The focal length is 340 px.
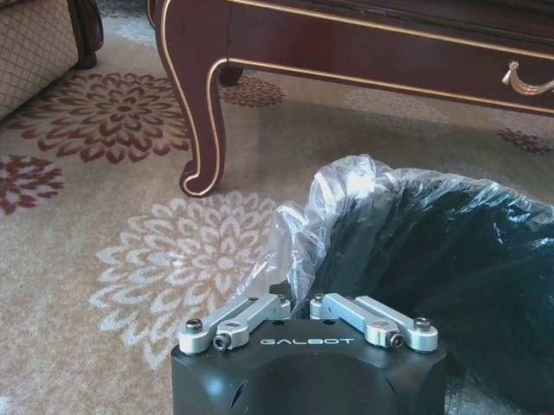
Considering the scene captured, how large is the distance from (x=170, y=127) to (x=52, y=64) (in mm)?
383

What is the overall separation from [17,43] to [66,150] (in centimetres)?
27.9

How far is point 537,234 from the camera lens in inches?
9.32

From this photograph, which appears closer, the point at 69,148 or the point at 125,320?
the point at 125,320

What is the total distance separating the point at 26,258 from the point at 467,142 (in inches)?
54.63

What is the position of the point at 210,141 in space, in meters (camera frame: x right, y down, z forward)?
(-0.141, -0.146, 0.703)

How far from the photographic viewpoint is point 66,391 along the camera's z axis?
17.65 inches

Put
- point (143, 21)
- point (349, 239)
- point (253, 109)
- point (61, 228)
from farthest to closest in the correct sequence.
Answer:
1. point (143, 21)
2. point (253, 109)
3. point (61, 228)
4. point (349, 239)

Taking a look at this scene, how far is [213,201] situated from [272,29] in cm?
38.3

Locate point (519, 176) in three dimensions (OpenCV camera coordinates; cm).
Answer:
(80.2, -11.9, 113.3)

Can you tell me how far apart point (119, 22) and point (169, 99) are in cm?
91.4

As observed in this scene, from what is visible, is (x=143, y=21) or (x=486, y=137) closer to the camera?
(x=486, y=137)

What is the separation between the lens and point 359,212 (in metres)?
0.224

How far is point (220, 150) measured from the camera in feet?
2.367

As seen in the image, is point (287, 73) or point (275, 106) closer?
point (287, 73)

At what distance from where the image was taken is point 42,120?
0.922m

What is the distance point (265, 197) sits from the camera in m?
0.828

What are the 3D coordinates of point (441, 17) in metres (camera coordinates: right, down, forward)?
(0.265, -0.320, 0.556)

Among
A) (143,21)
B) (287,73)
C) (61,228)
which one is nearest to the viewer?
(287,73)

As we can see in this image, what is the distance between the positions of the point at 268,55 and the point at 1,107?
671 millimetres

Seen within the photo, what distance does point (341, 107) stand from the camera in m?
1.338

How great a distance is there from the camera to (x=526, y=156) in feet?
4.152

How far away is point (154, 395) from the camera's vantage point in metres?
0.461
